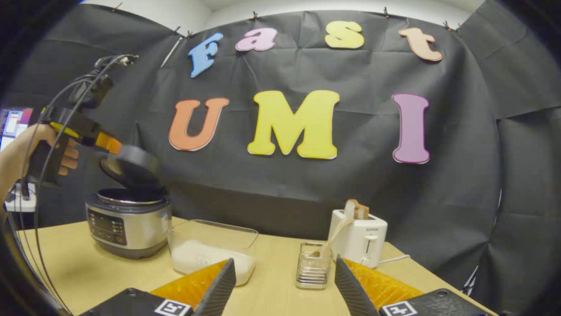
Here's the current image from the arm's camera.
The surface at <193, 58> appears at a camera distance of 107 centimetres.
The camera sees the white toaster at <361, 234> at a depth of 46 centimetres.
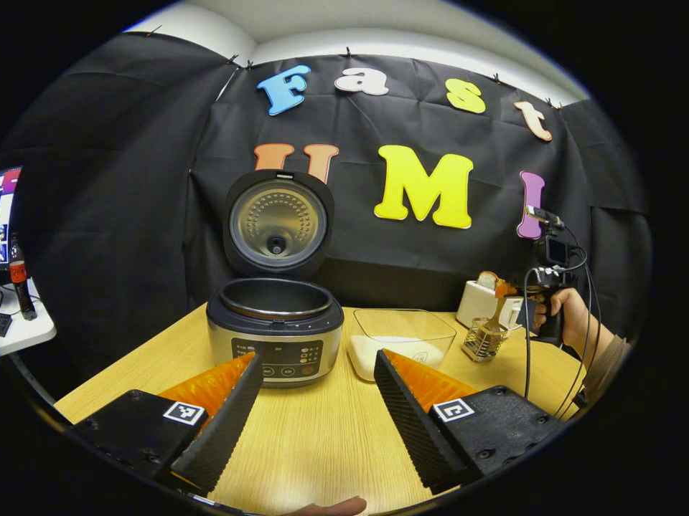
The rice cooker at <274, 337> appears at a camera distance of 24 centimetres.
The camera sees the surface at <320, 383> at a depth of 31 centimetres.
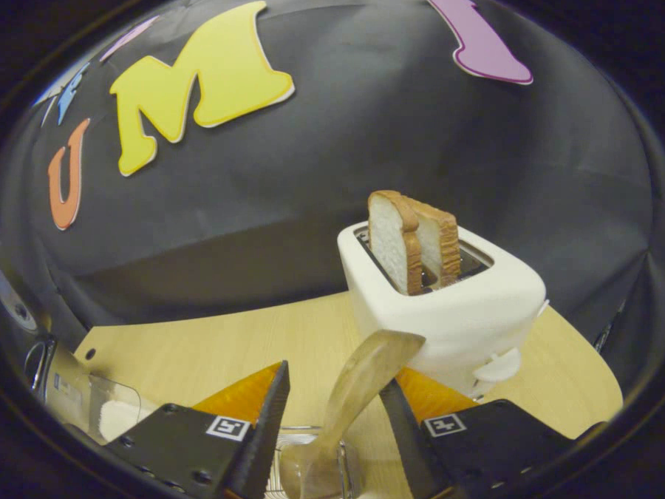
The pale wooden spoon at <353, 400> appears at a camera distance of 10 centimetres.
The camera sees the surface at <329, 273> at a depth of 40 centimetres.
